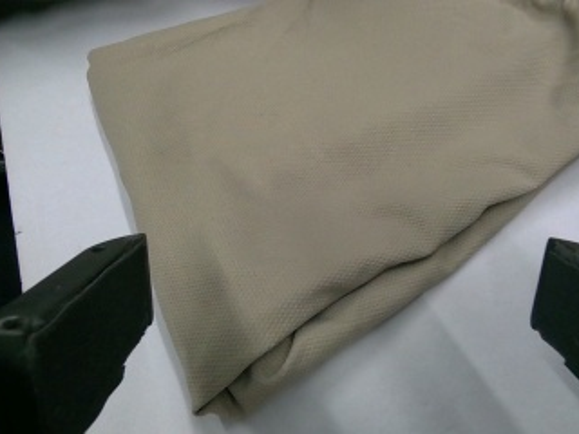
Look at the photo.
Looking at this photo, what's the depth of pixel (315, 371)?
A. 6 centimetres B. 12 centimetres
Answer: B.
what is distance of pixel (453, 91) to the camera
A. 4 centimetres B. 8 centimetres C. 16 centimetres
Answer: C.
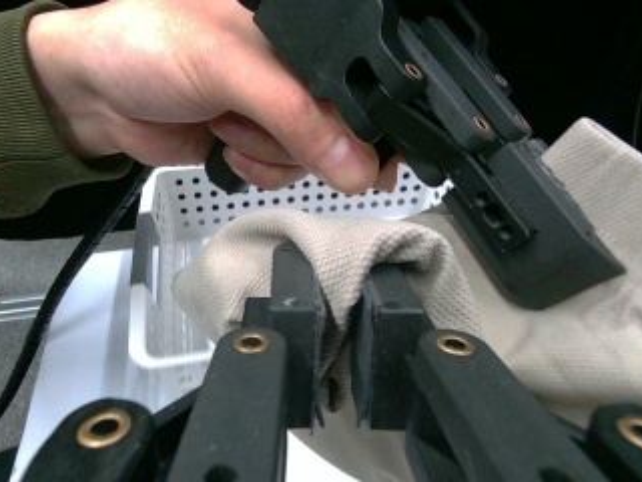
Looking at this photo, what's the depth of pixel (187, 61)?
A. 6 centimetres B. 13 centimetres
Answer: B.
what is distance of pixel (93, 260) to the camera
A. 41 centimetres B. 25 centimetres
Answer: A.
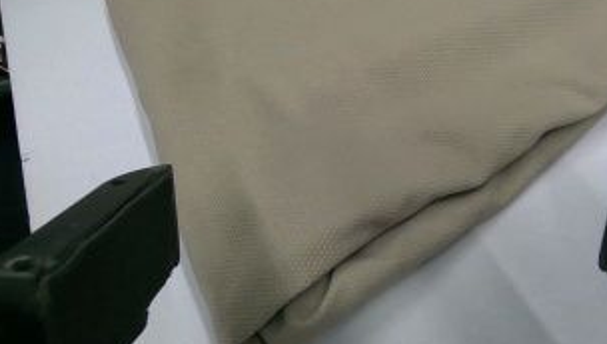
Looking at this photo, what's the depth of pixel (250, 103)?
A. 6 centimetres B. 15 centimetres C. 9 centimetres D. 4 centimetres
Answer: B.
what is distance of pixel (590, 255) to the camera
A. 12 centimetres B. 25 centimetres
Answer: A.
